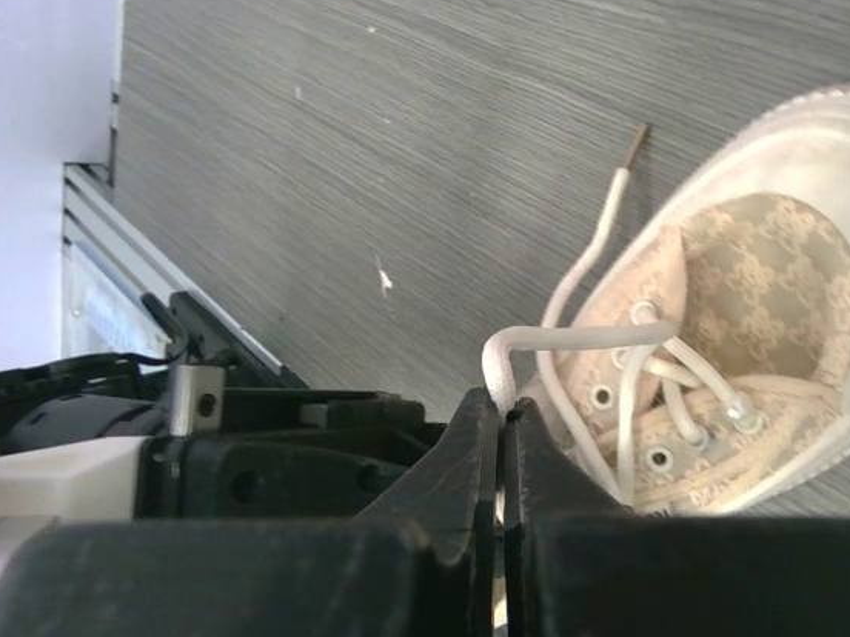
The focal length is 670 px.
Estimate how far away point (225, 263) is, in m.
0.457
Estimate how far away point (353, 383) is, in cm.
39.4
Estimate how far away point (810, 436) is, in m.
0.194
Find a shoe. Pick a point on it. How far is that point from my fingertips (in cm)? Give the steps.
Where the fingertips would meet: at (503, 410), depth ~ 14.9 cm
Shoe: at (799, 282), depth ~ 19.2 cm
Forward = object depth - fingertip depth = 19.2 - 14.9 = 4.3 cm
Right of the fingertips ~ 8.5 cm
Down from the fingertips ~ -3.2 cm
Total distance = sqrt(forward**2 + right**2 + down**2) = sqrt(4.3**2 + 8.5**2 + (-3.2)**2) = 10.0 cm
